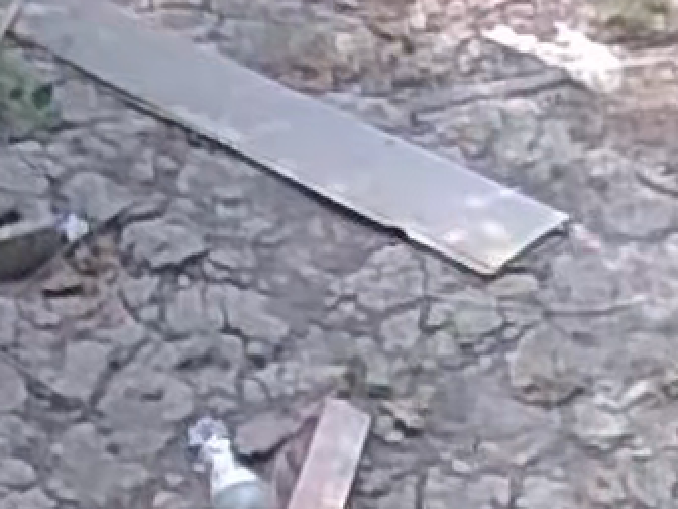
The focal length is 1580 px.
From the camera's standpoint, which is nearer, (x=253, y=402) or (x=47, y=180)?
(x=253, y=402)

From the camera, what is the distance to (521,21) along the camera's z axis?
1.681 meters

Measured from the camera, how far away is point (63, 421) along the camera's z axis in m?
1.240

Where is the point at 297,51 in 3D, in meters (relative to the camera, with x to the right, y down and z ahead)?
(-0.044, -0.213, 1.673)

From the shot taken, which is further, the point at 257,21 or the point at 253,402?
the point at 257,21

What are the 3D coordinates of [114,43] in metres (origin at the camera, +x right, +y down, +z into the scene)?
(-0.238, -0.223, 1.683)

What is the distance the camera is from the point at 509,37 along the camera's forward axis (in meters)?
1.667

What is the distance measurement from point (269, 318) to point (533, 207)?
11.17 inches

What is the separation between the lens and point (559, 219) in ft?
4.710

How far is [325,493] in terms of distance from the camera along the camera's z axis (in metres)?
1.151

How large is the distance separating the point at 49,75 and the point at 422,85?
1.231ft

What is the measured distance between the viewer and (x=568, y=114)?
157.9cm

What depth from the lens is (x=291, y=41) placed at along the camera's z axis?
1.687m

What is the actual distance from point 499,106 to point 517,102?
0.024 meters

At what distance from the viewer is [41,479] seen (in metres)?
1.184

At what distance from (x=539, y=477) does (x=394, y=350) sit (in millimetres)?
178

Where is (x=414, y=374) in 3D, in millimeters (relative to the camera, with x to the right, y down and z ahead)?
(62, 99, 1301)

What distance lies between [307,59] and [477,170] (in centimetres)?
26.7

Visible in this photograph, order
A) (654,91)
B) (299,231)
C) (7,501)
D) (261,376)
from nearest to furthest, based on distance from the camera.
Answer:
(7,501) < (261,376) < (299,231) < (654,91)

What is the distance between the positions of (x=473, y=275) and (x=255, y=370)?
21.5 centimetres

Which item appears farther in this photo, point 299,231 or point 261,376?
point 299,231

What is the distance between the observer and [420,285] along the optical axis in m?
1.362

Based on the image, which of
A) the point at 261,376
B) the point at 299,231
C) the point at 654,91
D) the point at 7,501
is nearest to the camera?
the point at 7,501
